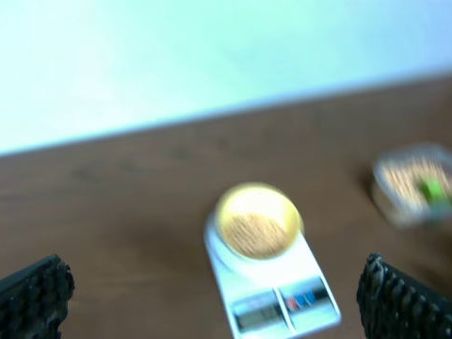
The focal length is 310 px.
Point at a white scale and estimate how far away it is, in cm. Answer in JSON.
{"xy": [275, 291], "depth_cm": 43.7}
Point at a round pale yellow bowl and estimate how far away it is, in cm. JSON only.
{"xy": [251, 198], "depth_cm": 48.2}
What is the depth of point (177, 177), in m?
0.598
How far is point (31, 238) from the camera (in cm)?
49.9
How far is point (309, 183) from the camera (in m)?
0.600
